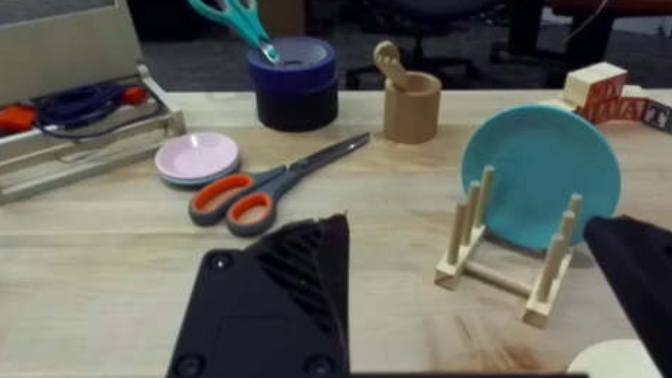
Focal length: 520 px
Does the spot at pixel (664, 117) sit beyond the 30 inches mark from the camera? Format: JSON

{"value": false}

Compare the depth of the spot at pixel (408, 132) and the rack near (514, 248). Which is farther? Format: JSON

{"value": "spot at pixel (408, 132)"}

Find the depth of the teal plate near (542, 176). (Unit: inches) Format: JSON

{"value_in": 15.3}

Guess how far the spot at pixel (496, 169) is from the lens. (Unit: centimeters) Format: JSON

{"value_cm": 40.8}

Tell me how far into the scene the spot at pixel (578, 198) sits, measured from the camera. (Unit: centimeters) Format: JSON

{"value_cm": 36.1}

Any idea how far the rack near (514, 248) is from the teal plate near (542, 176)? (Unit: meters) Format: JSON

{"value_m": 0.068}

